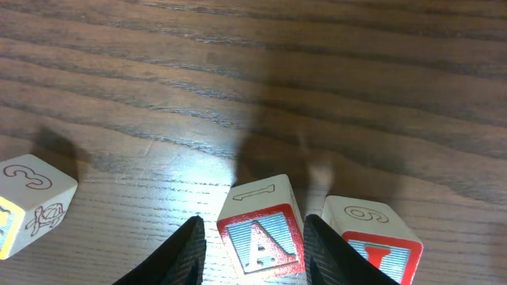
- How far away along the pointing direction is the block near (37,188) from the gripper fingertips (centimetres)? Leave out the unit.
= 2.2
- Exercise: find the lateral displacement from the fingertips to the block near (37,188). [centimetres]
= 9.6 to the left
